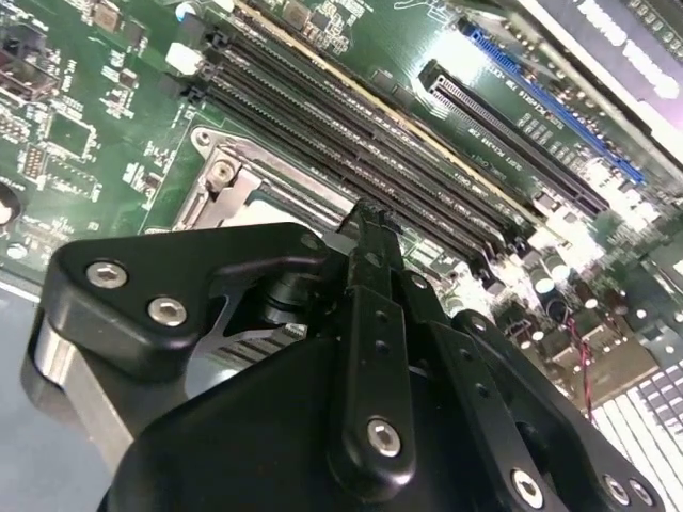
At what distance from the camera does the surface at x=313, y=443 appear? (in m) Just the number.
0.065
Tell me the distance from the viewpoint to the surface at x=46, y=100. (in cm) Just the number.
15.8
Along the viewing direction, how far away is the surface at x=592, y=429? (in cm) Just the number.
8.9
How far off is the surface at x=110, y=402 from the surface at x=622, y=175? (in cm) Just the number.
19.0
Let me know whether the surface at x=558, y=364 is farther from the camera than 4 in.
Yes.
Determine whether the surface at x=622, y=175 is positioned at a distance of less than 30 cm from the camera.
Yes.
